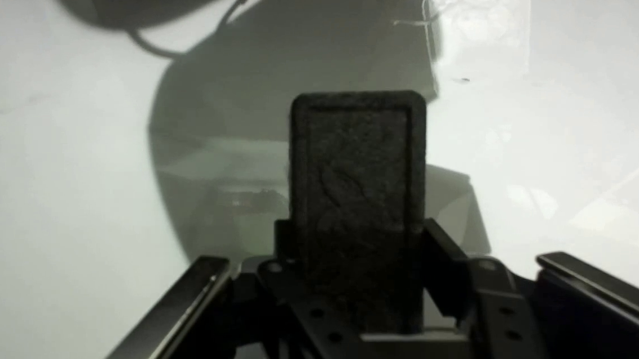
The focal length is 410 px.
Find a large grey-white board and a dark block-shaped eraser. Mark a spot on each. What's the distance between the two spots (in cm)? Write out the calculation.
Large grey-white board: pixel (38, 225), depth ~ 27.6 cm
Dark block-shaped eraser: pixel (358, 158), depth ~ 15.8 cm
Difference across the image ~ 19.6 cm
Depth difference = 27.6 - 15.8 = 11.8 cm
Straight-line distance = sqrt(difference across the image**2 + depth difference**2) = sqrt(19.6**2 + 11.8**2) = 22.9 cm
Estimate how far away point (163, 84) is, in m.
0.332
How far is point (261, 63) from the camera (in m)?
0.335
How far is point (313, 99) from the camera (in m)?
0.159
